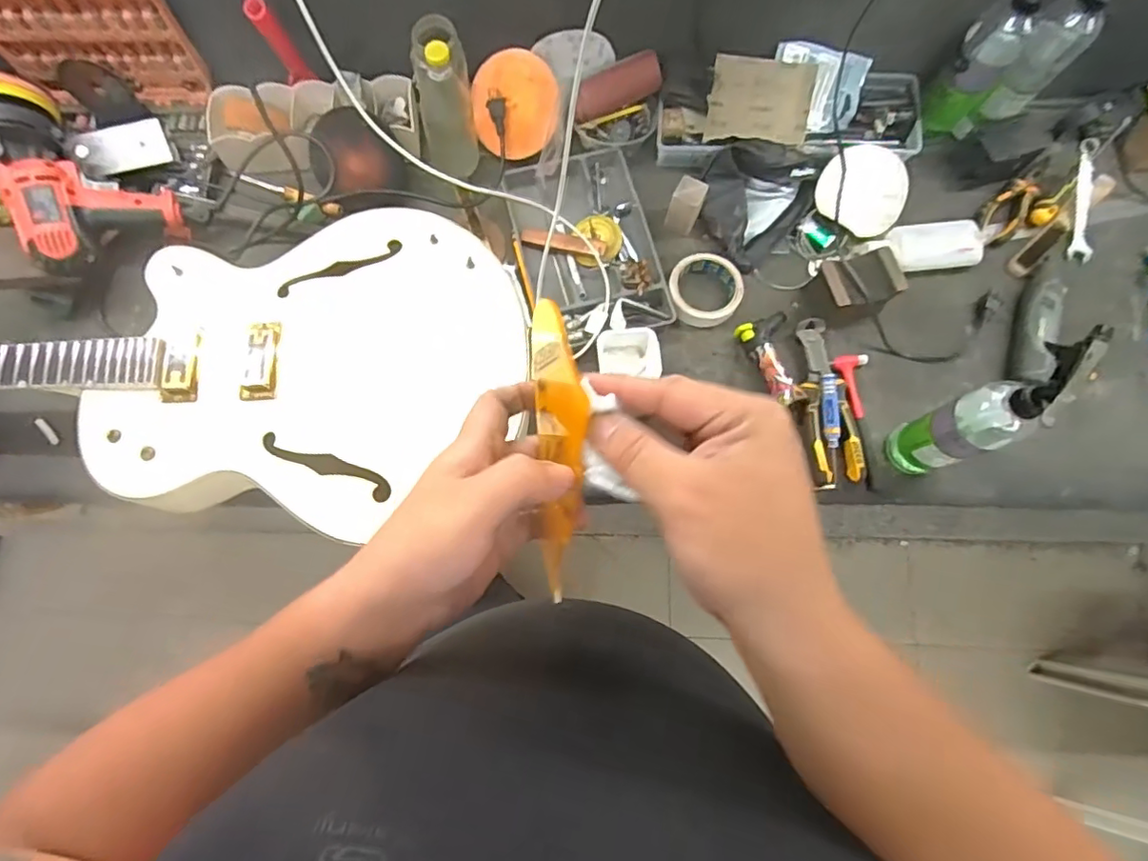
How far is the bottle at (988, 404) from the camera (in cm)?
60.1
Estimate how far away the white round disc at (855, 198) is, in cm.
75.2
